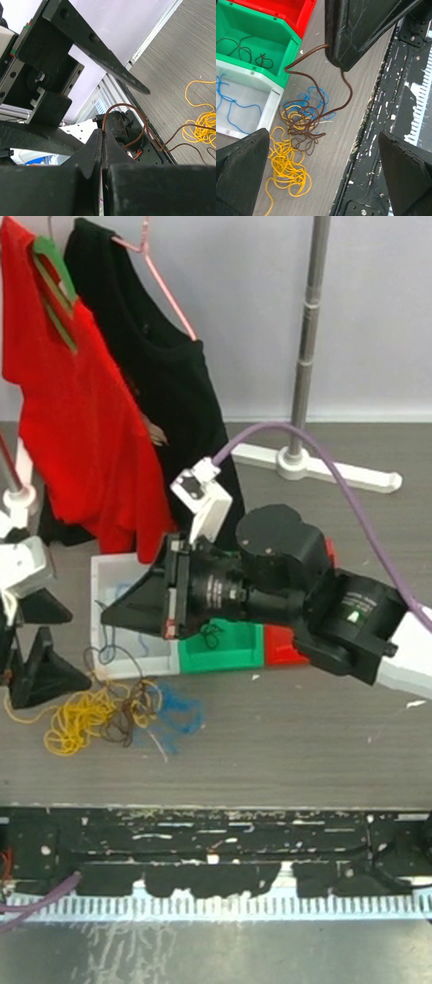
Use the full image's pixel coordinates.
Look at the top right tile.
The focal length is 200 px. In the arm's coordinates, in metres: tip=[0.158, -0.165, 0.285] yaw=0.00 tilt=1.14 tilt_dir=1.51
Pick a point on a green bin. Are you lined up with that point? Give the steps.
Green bin: at (290, 46)
Spot straight below the gripper: (308, 150)
Gap right in the image ≈ -0.044 m
Gap up in the image ≈ 0.213 m
Image right, in the arm's axes = (cos(yaw), sin(yaw)) = (cos(0.00), sin(0.00)) = (1.000, 0.000)
Image up, in the arm's axes = (-sin(yaw), cos(yaw)) = (0.000, 1.000)
Move = gap right * image right + gap up * image up = -0.044 * (1.000, 0.000) + 0.213 * (0.000, 1.000) = (-0.044, 0.213) m
Target = tip + move = (0.158, -0.165) + (-0.044, 0.213) = (0.114, 0.048) m
Distance to move = sqrt((-0.044)^2 + 0.213^2) = 0.217 m
Lined up (within 0.02 m)? 0.217 >= 0.02, so no
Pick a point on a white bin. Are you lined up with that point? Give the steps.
White bin: at (266, 108)
Spot straight below the gripper: (308, 150)
Gap right in the image ≈ -0.083 m
Gap up in the image ≈ 0.077 m
Image right, in the arm's axes = (cos(yaw), sin(yaw)) = (cos(0.00), sin(0.00)) = (1.000, 0.000)
Image up, in the arm's axes = (-sin(yaw), cos(yaw)) = (0.000, 1.000)
Move = gap right * image right + gap up * image up = -0.083 * (1.000, 0.000) + 0.077 * (0.000, 1.000) = (-0.083, 0.077) m
Target = tip + move = (0.158, -0.165) + (-0.083, 0.077) = (0.075, -0.088) m
Distance to move = sqrt((-0.083)^2 + 0.077^2) = 0.113 m
Lined up (within 0.02 m)? 0.113 >= 0.02, so no
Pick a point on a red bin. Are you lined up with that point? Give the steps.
Red bin: at (284, 8)
Spot straight below the gripper: (308, 150)
Gap right in the image ≈ -0.068 m
Gap up in the image ≈ 0.341 m
Image right, in the arm's axes = (cos(yaw), sin(yaw)) = (cos(0.00), sin(0.00)) = (1.000, 0.000)
Image up, in the arm's axes = (-sin(yaw), cos(yaw)) = (0.000, 1.000)
Move = gap right * image right + gap up * image up = -0.068 * (1.000, 0.000) + 0.341 * (0.000, 1.000) = (-0.068, 0.341) m
Target = tip + move = (0.158, -0.165) + (-0.068, 0.341) = (0.090, 0.176) m
Distance to move = sqrt((-0.068)^2 + 0.341^2) = 0.348 m
Lined up (within 0.02 m)? 0.348 >= 0.02, so no
